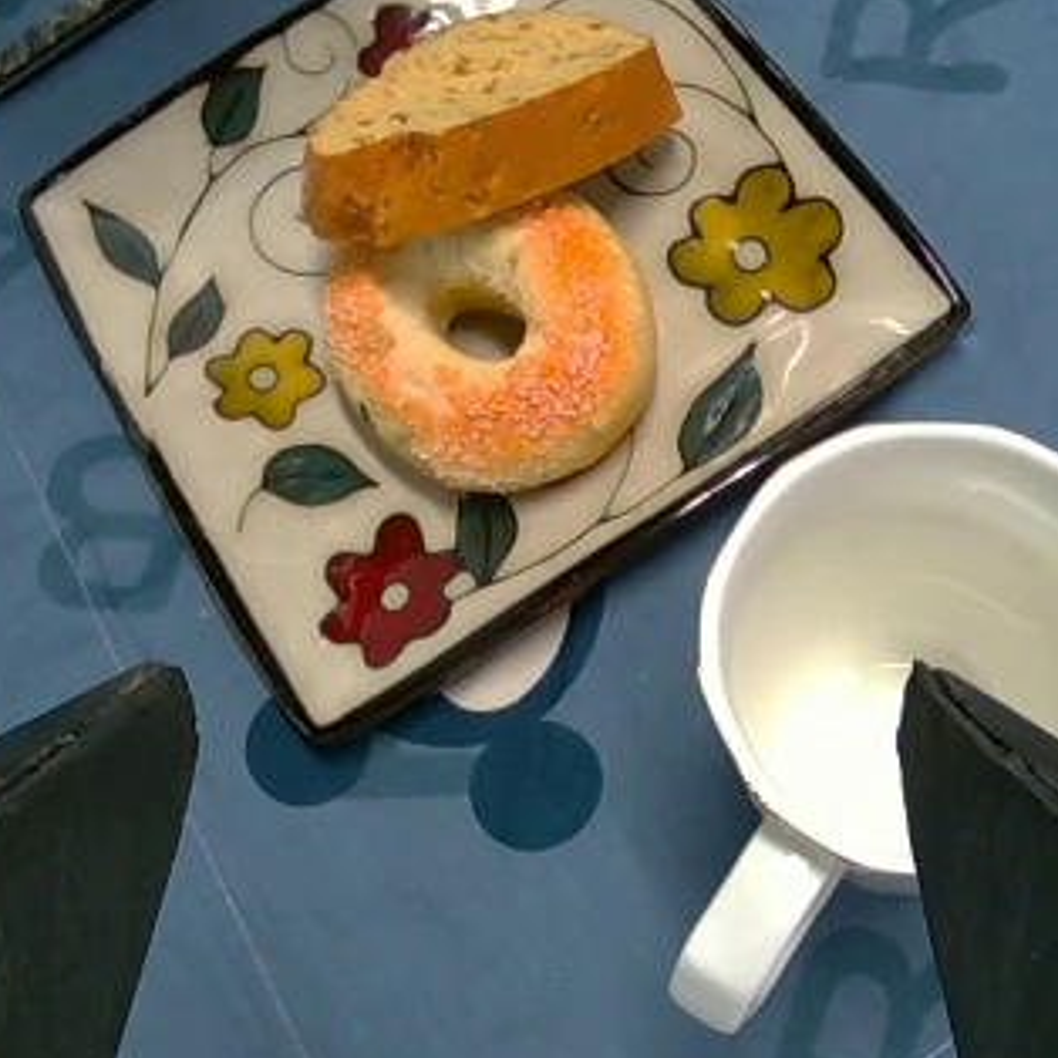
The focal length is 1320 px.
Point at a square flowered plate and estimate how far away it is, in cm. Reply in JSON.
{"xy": [372, 581], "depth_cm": 35.8}
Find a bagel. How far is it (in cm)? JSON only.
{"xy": [513, 422], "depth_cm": 33.6}
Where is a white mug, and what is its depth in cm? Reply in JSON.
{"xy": [948, 547], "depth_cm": 27.2}
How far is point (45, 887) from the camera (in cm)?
10.7
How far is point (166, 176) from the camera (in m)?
0.410
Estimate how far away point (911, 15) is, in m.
0.403
